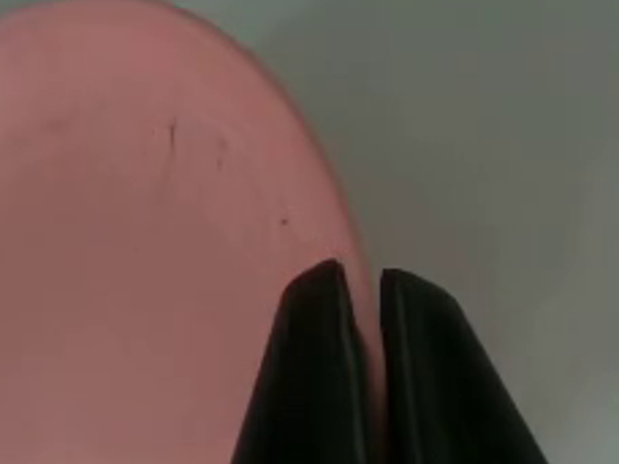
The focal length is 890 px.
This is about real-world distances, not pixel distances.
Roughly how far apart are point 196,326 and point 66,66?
5.5cm

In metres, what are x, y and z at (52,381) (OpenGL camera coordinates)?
(-0.048, -0.028, -0.162)

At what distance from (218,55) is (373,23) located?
0.501ft

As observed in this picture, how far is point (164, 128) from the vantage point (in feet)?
0.494

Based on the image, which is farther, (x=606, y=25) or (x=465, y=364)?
(x=606, y=25)

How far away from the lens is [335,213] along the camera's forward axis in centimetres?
11.7

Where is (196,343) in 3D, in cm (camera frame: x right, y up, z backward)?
(-1.9, -1.9, -14.5)

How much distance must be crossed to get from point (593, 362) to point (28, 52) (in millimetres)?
132

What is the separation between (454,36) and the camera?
0.947 ft

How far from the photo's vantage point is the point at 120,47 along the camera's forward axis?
6.07 inches

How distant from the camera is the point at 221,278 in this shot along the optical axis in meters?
0.143

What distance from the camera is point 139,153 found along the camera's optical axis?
0.507 feet

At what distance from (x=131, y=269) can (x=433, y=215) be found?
4.17 inches

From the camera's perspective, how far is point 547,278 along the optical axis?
21.3 cm

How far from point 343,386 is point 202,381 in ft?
0.172

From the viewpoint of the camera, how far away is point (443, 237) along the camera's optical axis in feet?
0.762

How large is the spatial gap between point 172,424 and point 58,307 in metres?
0.035

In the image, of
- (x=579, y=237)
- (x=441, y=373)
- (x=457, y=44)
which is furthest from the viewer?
(x=457, y=44)

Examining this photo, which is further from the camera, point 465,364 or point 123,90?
point 123,90

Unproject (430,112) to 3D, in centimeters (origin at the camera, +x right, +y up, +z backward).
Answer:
(3.6, 3.5, -26.6)

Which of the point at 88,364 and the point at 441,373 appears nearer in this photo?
the point at 441,373

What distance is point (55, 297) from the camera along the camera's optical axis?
164 mm

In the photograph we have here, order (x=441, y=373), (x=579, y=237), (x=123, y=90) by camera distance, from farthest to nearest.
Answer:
(x=579, y=237)
(x=123, y=90)
(x=441, y=373)
